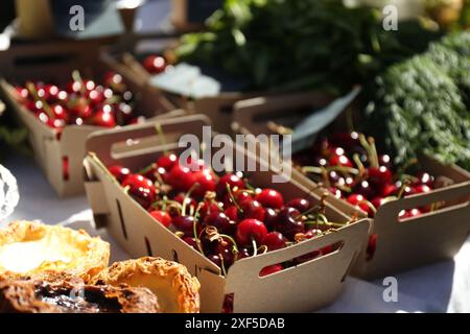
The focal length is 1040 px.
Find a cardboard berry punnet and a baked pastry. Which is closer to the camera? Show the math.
Cardboard berry punnet: pixel (171, 246), depth ≈ 78.5 cm
Baked pastry: pixel (157, 282), depth ≈ 70.5 cm
Compare the depths: 70.5 < 78.5
Closer to the camera: baked pastry
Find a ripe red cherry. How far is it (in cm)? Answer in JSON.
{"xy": [140, 189], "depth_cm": 85.9}
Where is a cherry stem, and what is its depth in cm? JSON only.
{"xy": [40, 99], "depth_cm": 105.4}
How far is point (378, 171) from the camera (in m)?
0.91
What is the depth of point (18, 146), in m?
1.05
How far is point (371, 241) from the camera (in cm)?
84.5
